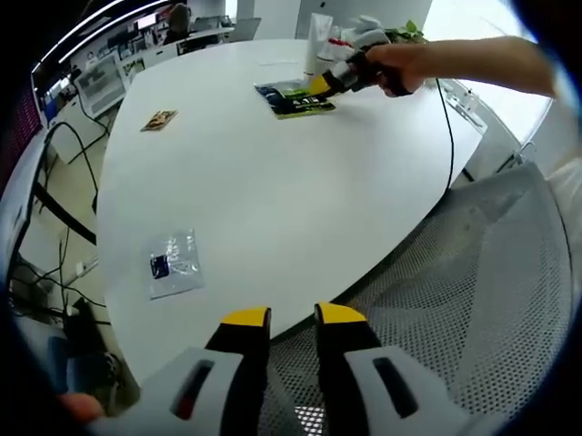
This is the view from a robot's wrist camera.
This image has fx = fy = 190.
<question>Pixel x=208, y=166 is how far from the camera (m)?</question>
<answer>roughly 0.220 m</answer>
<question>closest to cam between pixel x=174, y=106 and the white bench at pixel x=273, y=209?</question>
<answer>the white bench at pixel x=273, y=209</answer>
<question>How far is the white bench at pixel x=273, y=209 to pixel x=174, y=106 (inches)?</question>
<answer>roughly 13.1 in</answer>
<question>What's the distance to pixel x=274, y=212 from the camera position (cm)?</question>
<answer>roughly 20.0 cm</answer>
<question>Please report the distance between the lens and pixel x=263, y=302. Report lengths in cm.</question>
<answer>roughly 15.6 cm</answer>
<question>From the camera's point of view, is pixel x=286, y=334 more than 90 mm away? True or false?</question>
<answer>true</answer>
